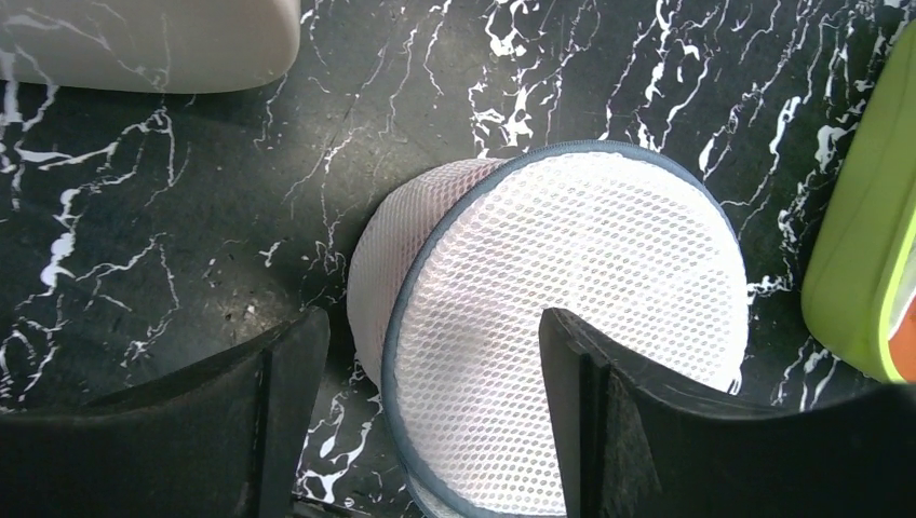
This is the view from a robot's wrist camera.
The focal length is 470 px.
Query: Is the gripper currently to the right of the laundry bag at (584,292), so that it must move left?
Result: No
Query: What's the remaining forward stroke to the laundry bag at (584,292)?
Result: Around 2.7 centimeters
